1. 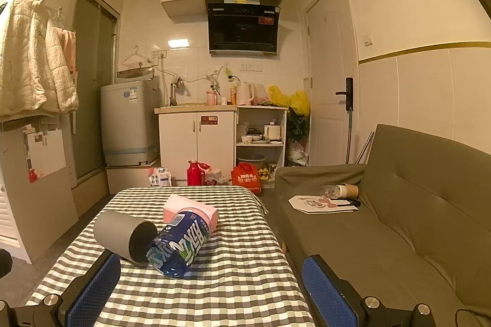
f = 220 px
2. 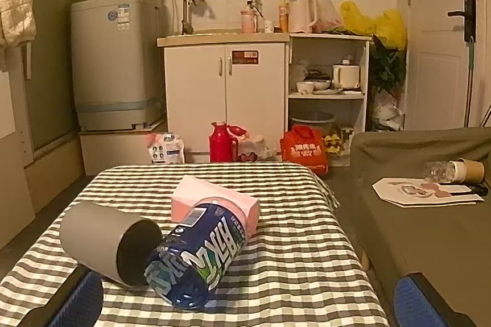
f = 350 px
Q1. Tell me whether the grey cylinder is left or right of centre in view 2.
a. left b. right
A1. a

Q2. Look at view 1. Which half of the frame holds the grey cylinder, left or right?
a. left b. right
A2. a

